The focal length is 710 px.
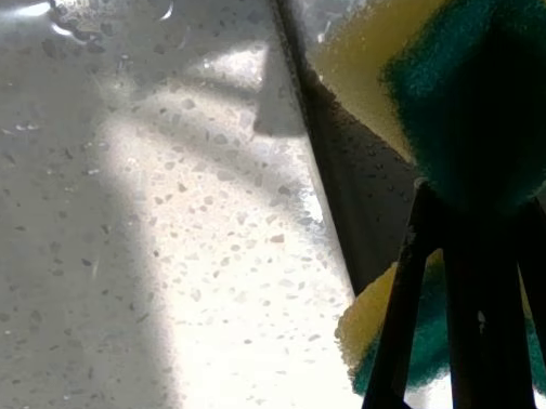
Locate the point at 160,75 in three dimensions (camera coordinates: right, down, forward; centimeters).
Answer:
(-3.1, -3.7, 21.4)

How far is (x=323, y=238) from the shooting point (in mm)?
248

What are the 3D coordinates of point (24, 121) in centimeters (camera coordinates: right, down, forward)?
(-6.8, -2.3, 21.7)

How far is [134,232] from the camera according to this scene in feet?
0.78

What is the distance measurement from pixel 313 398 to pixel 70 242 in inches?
4.48

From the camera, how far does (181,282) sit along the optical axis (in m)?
0.25

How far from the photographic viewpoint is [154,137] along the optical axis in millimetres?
223

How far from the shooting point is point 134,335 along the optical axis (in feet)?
0.85

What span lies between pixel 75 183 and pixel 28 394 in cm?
8.7

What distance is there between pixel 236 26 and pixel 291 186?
0.06 metres

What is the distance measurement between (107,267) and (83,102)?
0.189 ft

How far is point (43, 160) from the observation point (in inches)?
8.81

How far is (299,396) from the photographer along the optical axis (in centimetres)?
28.4

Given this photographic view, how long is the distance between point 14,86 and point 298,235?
9.6cm

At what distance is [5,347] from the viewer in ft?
0.84

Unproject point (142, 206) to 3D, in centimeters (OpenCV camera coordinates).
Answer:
(-3.9, 0.1, 23.4)

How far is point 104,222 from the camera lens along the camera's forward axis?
23.6 cm

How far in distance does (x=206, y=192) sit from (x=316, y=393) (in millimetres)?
103
